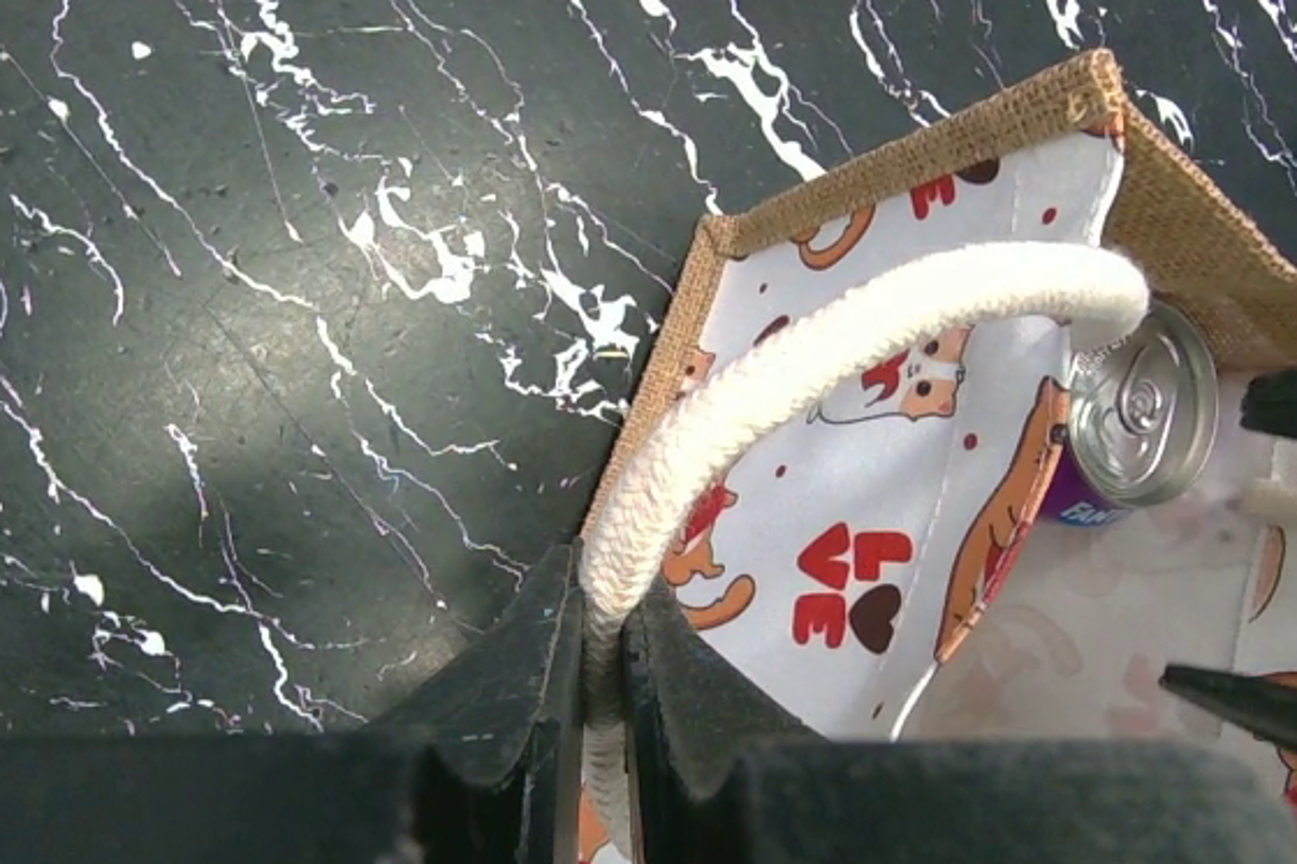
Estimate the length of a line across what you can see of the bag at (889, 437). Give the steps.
Real size: about 17.4 cm
Edges: (771, 203), (1029, 711)
Apparent size = sqrt((1029 - 771)^2 + (711 - 203)^2) = 570 px
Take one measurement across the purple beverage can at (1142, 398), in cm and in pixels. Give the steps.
Real size: about 5.6 cm
Edges: (1116, 521), (1164, 303)
Apparent size = sqrt((1164 - 1116)^2 + (521 - 303)^2) = 223 px
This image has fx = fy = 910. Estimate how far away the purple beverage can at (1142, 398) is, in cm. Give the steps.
Distance from the camera = focal length * real size / apparent size = 910 * 5.6 / 223 = 22.9 cm
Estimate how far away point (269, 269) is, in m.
0.26
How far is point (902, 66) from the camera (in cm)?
34.1
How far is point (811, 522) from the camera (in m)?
0.21
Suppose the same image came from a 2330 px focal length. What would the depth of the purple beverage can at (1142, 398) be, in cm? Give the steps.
Distance from the camera = focal length * real size / apparent size = 2330 * 5.6 / 223 = 58.5 cm
